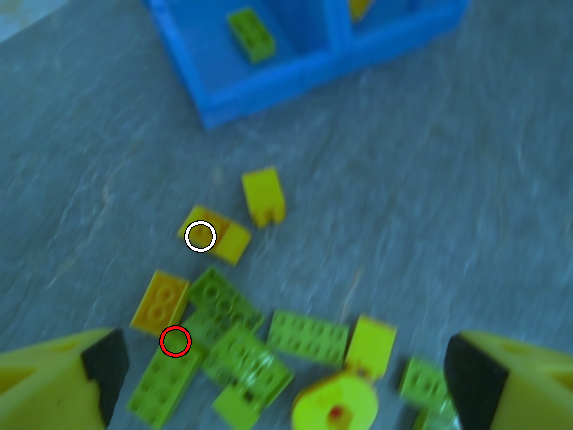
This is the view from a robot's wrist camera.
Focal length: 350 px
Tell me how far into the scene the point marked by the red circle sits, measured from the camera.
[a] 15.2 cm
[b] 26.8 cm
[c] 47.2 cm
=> [b] 26.8 cm
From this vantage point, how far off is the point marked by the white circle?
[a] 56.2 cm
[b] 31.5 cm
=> [b] 31.5 cm
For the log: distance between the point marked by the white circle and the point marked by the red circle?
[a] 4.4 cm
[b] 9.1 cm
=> [b] 9.1 cm
